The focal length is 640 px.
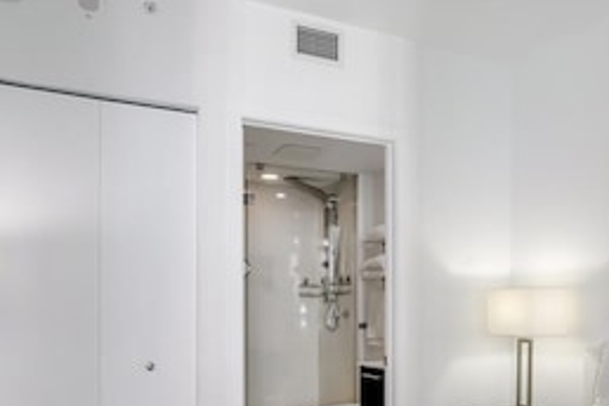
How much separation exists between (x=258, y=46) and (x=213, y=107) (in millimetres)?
414

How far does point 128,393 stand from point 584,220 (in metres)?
2.50

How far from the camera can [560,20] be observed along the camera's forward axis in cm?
347

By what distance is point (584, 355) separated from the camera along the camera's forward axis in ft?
10.5

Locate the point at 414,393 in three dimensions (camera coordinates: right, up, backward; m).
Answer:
(0.64, -1.10, -3.50)

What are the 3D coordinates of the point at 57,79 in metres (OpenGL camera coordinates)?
(-1.06, 0.51, -3.08)

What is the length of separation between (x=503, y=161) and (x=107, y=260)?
95.1 inches

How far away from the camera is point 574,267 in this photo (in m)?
3.34

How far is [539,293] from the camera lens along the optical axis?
3.23m

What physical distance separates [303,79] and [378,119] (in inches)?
18.7

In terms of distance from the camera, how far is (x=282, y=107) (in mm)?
3462

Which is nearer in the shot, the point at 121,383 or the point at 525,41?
the point at 121,383

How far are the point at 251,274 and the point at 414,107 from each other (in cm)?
211

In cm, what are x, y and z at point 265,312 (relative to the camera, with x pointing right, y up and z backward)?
(-30, -92, -517)

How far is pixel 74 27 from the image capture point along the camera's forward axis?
10.4 ft

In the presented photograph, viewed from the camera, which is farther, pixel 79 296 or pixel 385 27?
pixel 385 27

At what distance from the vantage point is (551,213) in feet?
11.7

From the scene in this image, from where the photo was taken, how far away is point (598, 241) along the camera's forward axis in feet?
10.6

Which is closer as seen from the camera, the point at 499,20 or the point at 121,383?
the point at 121,383

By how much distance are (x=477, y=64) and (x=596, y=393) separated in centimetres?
215

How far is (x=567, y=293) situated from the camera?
319 centimetres
